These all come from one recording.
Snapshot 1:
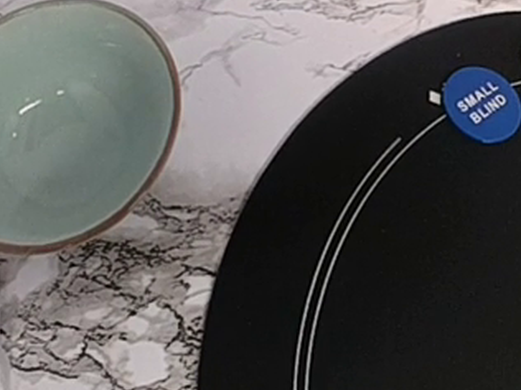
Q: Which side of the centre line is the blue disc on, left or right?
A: right
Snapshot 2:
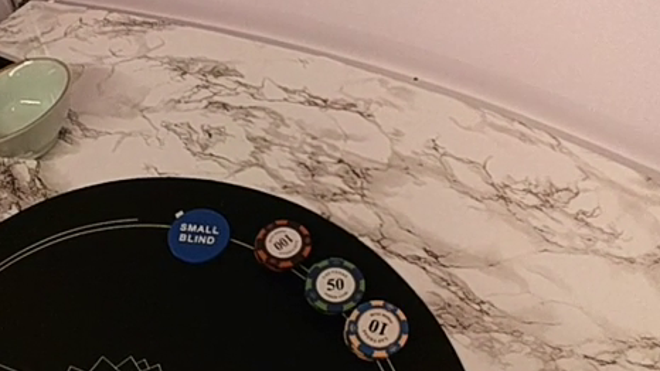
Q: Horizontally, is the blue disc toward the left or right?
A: left
